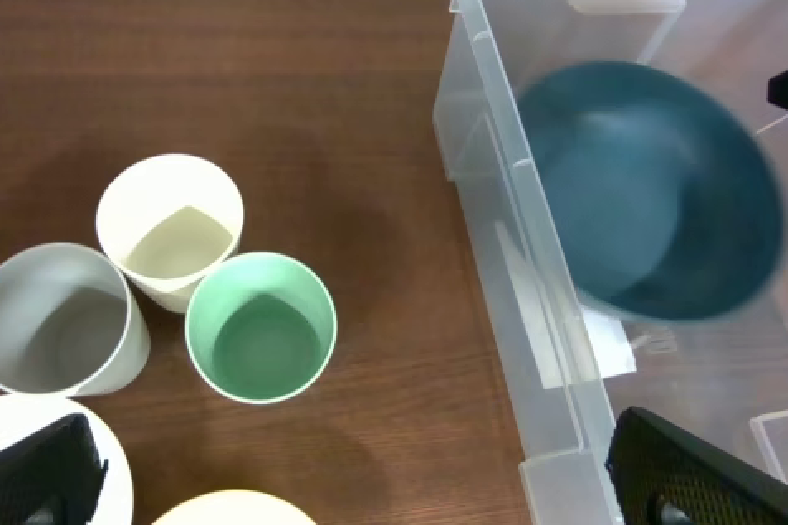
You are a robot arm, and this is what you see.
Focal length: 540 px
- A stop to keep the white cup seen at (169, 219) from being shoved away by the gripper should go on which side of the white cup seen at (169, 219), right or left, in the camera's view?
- left
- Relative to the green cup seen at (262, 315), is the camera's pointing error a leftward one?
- no
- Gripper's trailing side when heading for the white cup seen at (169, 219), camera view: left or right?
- right
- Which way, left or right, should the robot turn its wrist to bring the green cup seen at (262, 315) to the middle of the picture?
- left
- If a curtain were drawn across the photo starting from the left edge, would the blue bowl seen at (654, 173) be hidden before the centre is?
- no
